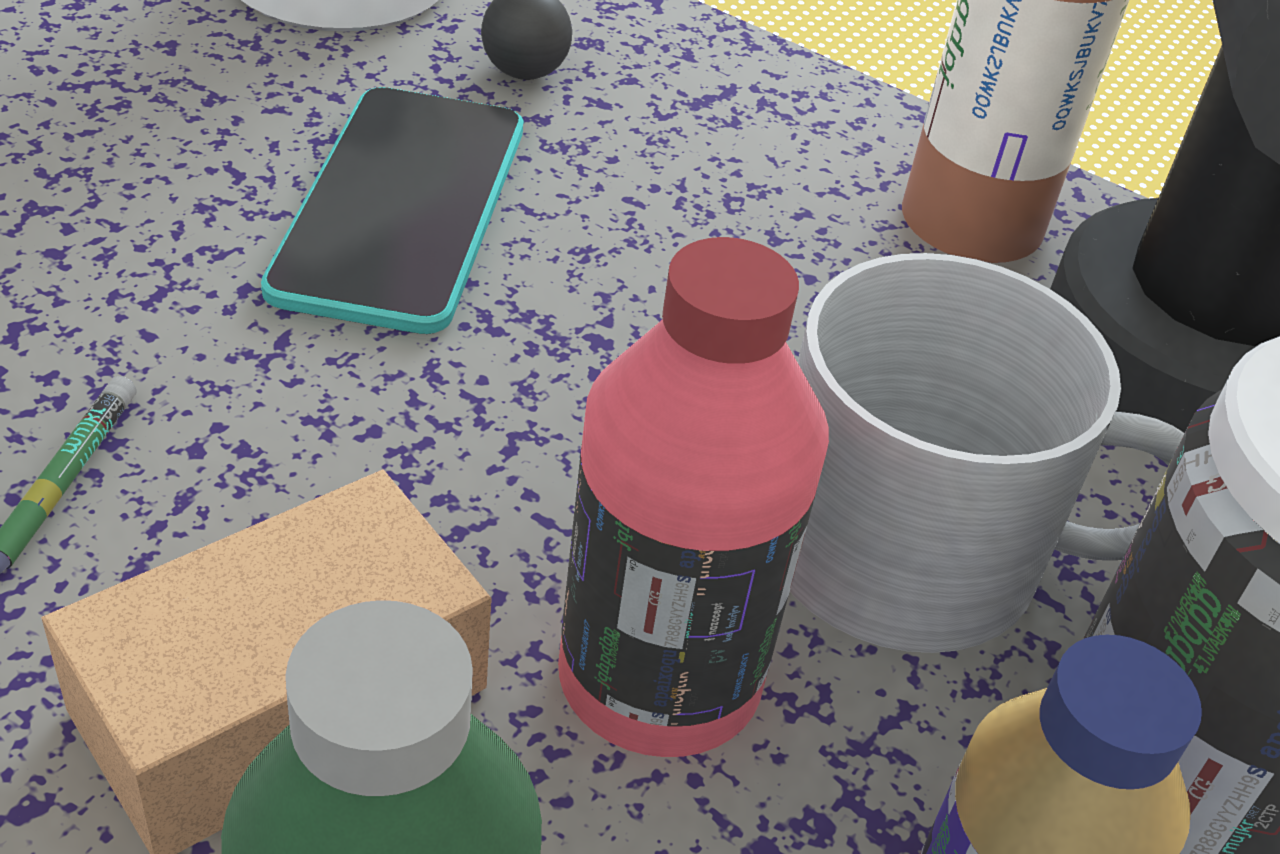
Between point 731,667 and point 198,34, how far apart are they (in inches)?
16.57

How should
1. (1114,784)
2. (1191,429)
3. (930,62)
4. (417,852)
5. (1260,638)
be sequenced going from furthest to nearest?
(930,62) > (1191,429) > (1260,638) > (1114,784) > (417,852)

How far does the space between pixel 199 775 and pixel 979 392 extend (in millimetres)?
271

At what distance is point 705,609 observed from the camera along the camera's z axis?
0.379m

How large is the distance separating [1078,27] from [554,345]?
0.218m

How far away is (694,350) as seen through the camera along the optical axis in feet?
1.124

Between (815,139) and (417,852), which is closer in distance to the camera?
(417,852)

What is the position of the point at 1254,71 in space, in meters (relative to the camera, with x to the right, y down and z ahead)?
(0.181, -0.105, 0.446)

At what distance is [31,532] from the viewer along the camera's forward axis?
0.452 meters

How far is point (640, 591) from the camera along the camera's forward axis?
379mm

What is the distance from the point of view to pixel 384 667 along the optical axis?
247 millimetres

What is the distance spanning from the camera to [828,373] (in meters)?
0.423

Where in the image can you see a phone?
(396, 212)

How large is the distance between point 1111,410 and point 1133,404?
0.119 meters

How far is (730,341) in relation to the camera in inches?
13.30

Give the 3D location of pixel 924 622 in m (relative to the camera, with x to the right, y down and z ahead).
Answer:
(0.085, 0.058, 0.451)

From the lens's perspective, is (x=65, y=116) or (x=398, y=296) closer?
(x=398, y=296)

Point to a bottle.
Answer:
[691,508]

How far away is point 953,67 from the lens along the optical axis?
0.569 metres
